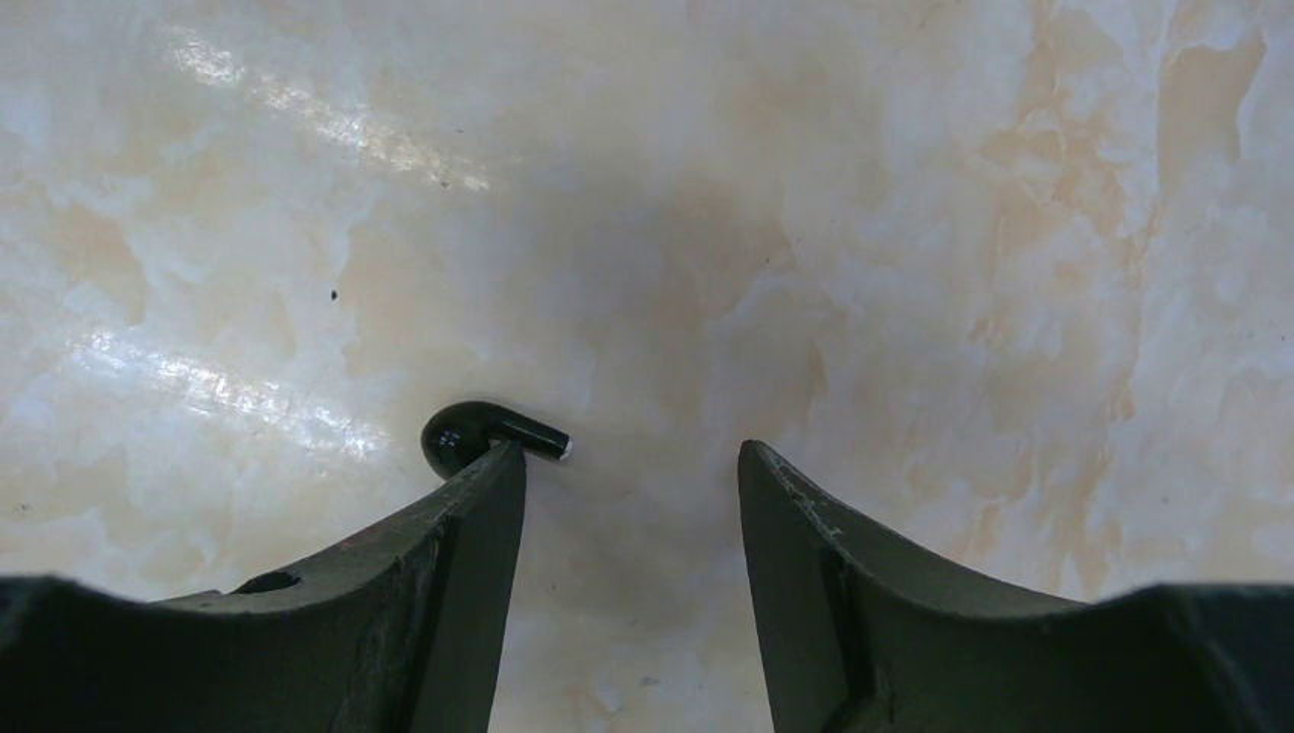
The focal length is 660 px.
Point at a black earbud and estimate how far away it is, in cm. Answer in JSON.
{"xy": [473, 423], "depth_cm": 14.7}
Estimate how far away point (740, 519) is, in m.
0.17
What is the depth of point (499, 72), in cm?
13.5
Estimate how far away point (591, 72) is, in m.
0.14
